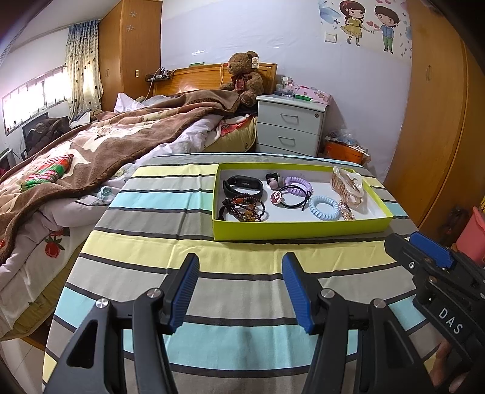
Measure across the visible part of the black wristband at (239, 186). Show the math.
Physical size ≈ 6.6 cm
Edges: (223, 186), (263, 187)
Size in pixels = √((263 - 223)² + (187 - 186)²) = 40 px
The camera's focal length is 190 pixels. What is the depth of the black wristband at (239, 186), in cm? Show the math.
Distance from the camera = focal length × physical size / size in pixels = 190 × 6.6 / 40 = 31.4 cm
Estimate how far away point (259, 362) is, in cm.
12.0
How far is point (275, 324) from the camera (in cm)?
15.0
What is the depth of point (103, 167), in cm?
47.7
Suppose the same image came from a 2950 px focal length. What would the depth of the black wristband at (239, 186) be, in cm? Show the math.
Distance from the camera = focal length × physical size / size in pixels = 2950 × 6.6 / 40 = 486.8 cm
